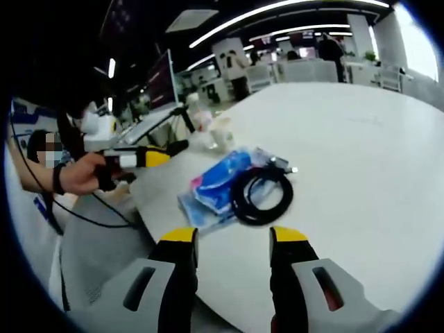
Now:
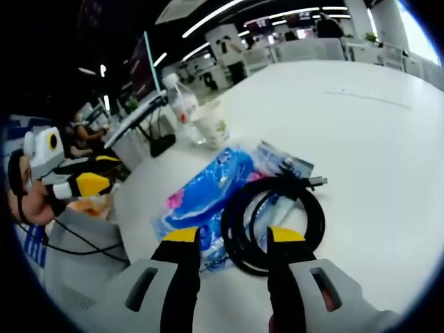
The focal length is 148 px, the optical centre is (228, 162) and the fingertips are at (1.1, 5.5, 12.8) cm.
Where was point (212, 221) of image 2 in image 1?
[223, 193]
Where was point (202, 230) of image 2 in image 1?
[216, 200]
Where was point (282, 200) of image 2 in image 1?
[268, 182]
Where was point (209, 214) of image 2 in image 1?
[222, 188]
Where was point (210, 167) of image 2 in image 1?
[222, 161]
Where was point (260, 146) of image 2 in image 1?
[256, 151]
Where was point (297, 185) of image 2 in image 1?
[278, 173]
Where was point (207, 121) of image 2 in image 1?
[221, 132]
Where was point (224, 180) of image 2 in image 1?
[232, 169]
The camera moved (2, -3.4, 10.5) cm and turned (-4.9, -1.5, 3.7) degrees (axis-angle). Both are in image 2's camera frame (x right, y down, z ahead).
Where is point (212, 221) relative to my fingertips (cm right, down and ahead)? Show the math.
Match in image 1: (223, 193)
Lens distortion: too large to triangulate
Depth by eye ≈ 15.4 cm
Right of the camera ≈ -1.8 cm
Down from the camera ≈ 6.6 cm
From the fingertips = (right, down, depth) - fingertips = (-1.8, 6.6, 15.4) - (1.1, 5.5, 12.8) = (-2.9, 1.1, 2.6) cm
Is that point where the fingertips would close? no
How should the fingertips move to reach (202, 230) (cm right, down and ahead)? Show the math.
Match in image 1: (216, 200)
Lens distortion: too large to triangulate
Depth by eye ≈ 15.0 cm
Right of the camera ≈ -2.9 cm
Down from the camera ≈ 7.6 cm
From the fingertips = (right, down, depth) - fingertips = (-2.9, 7.6, 15.0) - (1.1, 5.5, 12.8) = (-4.0, 2.1, 2.2) cm
Is that point where the fingertips would close? no
